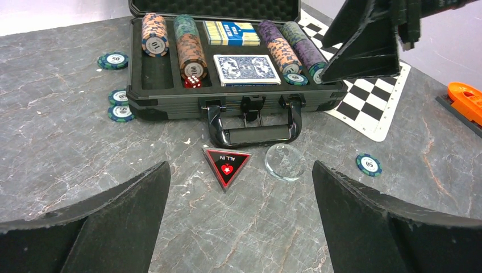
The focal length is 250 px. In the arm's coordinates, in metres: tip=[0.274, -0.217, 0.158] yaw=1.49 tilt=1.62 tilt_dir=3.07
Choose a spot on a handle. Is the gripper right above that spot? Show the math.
Handle: pixel (228, 139)
Going straight down, the gripper lands at: (220, 249)
Gap right in the image ≈ 0.000 m
Gap up in the image ≈ 0.132 m
Image right, in the arm's axes = (cos(yaw), sin(yaw)) = (cos(1.49), sin(1.49)) = (0.081, 0.997)
Image up, in the arm's axes = (-sin(yaw), cos(yaw)) = (-0.997, 0.081)
Move = gap right · image right + gap up · image up = 0.000 · (0.081, 0.997) + 0.132 · (-0.997, 0.081) = (-0.132, 0.011) m
New position = tip + move = (0.274, -0.217) + (-0.132, 0.011) = (0.142, -0.206) m
Distance to move = √((-0.132)² + 0.011²) = 0.132 m
Lined up (within 0.02 m)? 0.132 ≥ 0.02, so no
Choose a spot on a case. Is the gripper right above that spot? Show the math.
Case: pixel (163, 100)
Going straight down, the gripper lands at: (220, 249)
Gap right in the image ≈ -0.087 m
Gap up in the image ≈ 0.158 m
Image right, in the arm's axes = (cos(yaw), sin(yaw)) = (cos(1.49), sin(1.49)) = (0.081, 0.997)
Image up, in the arm's axes = (-sin(yaw), cos(yaw)) = (-0.997, 0.081)
Move = gap right · image right + gap up · image up = -0.087 · (0.081, 0.997) + 0.158 · (-0.997, 0.081) = (-0.165, -0.074) m
New position = tip + move = (0.274, -0.217) + (-0.165, -0.074) = (0.109, -0.291) m
Distance to move = √((-0.165)² + (-0.074)²) = 0.181 m
Lined up (within 0.02 m)? 0.181 ≥ 0.02, so no
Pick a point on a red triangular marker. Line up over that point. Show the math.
Red triangular marker: pixel (226, 160)
Going straight down, the gripper lands at: (220, 249)
Gap right in the image ≈ 0.000 m
Gap up in the image ≈ 0.106 m
Image right, in the arm's axes = (cos(yaw), sin(yaw)) = (cos(1.49), sin(1.49)) = (0.081, 0.997)
Image up, in the arm's axes = (-sin(yaw), cos(yaw)) = (-0.997, 0.081)
Move = gap right · image right + gap up · image up = 0.000 · (0.081, 0.997) + 0.106 · (-0.997, 0.081) = (-0.106, 0.009) m
New position = tip + move = (0.274, -0.217) + (-0.106, 0.009) = (0.168, -0.208) m
Distance to move = √((-0.106)² + 0.009²) = 0.106 m
Already lined up (within 0.02 m)? 0.106 ≥ 0.02, so no
